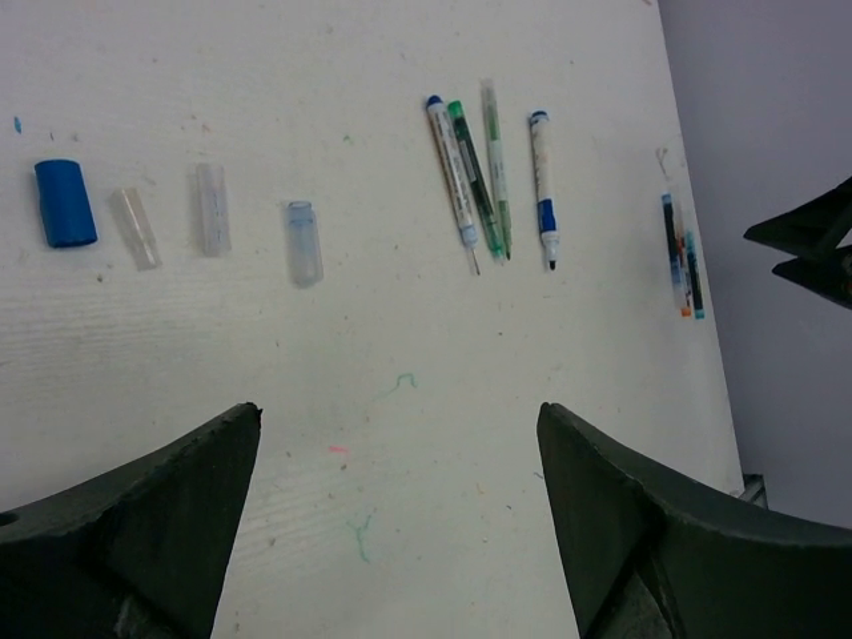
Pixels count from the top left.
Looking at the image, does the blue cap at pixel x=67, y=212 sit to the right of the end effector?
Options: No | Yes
No
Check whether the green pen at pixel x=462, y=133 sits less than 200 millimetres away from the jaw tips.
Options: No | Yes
No
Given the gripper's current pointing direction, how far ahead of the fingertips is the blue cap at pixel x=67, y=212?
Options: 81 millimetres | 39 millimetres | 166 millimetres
81 millimetres
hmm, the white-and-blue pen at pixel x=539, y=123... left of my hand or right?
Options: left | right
right
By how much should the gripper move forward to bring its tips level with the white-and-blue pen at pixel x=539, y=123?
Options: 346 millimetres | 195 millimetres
346 millimetres
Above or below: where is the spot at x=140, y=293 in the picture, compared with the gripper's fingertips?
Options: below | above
above
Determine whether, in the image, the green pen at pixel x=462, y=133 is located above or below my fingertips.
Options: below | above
above
